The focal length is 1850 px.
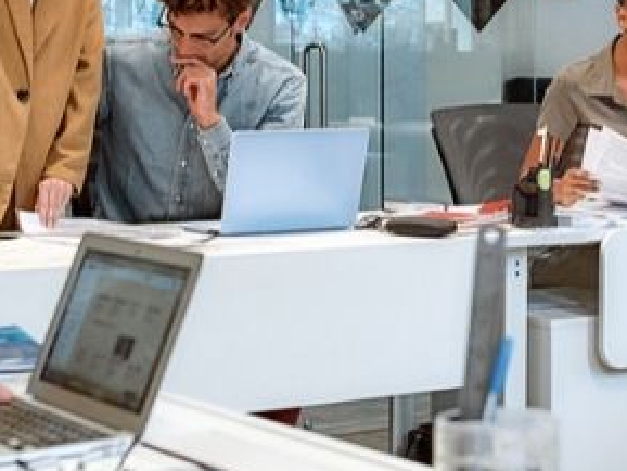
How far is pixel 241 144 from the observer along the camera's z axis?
3592mm

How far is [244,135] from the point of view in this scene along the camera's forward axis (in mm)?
3595

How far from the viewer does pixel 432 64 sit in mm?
7375

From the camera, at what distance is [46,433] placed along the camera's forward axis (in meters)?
1.87

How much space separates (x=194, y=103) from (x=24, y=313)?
2.90ft

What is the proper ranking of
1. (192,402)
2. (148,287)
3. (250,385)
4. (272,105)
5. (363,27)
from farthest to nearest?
(363,27)
(272,105)
(250,385)
(192,402)
(148,287)

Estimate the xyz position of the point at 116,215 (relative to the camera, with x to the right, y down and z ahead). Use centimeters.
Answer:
(-45, -4, 421)

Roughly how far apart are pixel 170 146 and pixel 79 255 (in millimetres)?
2131

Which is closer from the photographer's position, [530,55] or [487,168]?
[487,168]

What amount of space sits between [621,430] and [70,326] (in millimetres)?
2186

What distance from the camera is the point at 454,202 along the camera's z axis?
4.75 metres

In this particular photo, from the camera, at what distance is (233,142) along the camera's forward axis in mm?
3589

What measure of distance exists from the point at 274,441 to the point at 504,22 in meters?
5.84

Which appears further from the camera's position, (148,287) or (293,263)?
(293,263)

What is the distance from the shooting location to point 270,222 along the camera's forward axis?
3.76m

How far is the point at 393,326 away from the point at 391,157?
144 inches

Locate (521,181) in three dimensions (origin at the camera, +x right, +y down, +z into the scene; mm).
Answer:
(442, -115, 3902)

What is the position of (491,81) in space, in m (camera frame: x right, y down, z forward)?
(0.73, -0.64, 7.59)

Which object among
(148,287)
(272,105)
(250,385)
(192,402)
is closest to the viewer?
(148,287)

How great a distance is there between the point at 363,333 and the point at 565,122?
3.74 feet

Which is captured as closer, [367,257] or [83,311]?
[83,311]

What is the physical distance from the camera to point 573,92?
4502 mm

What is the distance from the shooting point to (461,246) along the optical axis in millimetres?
3749
